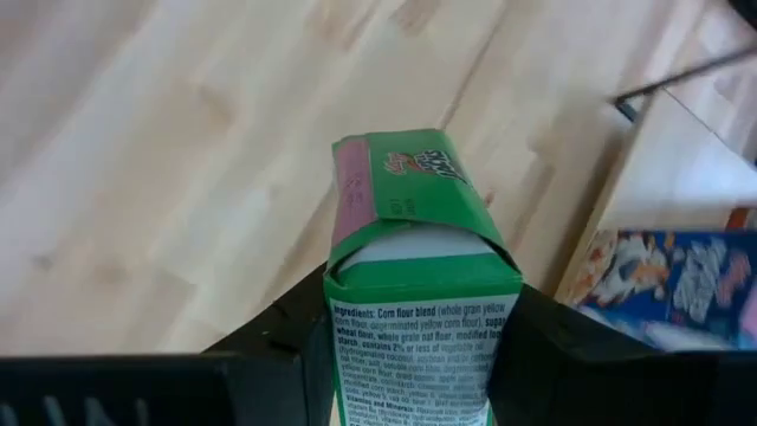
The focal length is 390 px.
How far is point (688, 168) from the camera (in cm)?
35.2
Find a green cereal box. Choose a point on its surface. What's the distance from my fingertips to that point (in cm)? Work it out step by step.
Where the fingertips would meet: at (414, 276), depth ~ 10.9 cm
Green cereal box: at (421, 283), depth ~ 7.1 cm
Forward = object depth - fingertip depth = 7.1 - 10.9 = -3.8 cm
Right of the fingertips ~ -0.2 cm
Down from the fingertips ~ -0.5 cm
Distance = sqrt(forward**2 + right**2 + down**2) = sqrt((-3.8)**2 + (-0.2)**2 + (-0.5)**2) = 3.8 cm
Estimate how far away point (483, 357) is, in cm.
7.9
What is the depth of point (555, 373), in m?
0.061
